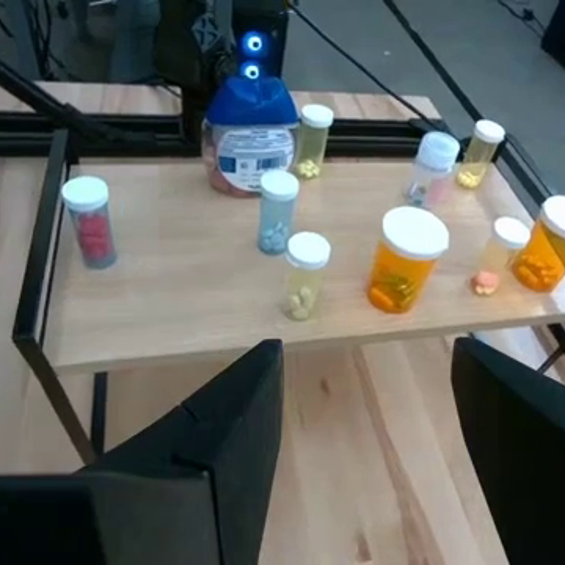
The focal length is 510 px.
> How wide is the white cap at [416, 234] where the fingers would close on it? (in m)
0.044 m
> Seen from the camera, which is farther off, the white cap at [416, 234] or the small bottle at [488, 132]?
The small bottle
